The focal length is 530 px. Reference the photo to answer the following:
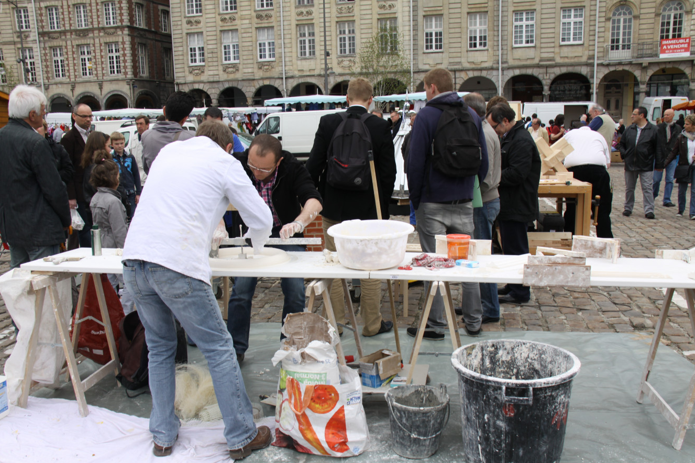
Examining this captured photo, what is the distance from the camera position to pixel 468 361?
9.20 feet

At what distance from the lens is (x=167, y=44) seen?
4314 centimetres

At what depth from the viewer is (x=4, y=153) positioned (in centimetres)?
383

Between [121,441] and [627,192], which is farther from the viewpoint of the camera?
[627,192]

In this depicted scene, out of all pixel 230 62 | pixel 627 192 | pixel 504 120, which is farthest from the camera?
pixel 230 62

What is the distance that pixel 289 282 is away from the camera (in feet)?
12.0

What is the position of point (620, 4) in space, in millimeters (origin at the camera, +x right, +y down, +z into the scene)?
(15512, -12908, 30195)

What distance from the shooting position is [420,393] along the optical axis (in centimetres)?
296

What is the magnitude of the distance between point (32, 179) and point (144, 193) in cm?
184

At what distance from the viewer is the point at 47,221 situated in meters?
3.96

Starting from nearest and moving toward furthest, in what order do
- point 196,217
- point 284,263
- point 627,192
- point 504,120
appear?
point 196,217 → point 284,263 → point 504,120 → point 627,192

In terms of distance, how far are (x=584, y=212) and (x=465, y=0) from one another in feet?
93.3

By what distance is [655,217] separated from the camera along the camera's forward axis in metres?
9.28

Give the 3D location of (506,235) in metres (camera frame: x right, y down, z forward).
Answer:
(1.54, 0.04, 5.13)

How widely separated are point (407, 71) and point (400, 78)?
2.31 feet

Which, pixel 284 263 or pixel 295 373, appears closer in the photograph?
pixel 295 373

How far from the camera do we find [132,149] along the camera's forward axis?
854 centimetres

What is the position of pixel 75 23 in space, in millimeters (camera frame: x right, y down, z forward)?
(-20572, -15724, 39888)

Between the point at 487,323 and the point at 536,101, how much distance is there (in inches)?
1243

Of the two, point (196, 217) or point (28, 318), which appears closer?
point (196, 217)

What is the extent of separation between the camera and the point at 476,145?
387cm

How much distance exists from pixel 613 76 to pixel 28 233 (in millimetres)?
35838

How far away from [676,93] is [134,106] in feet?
118
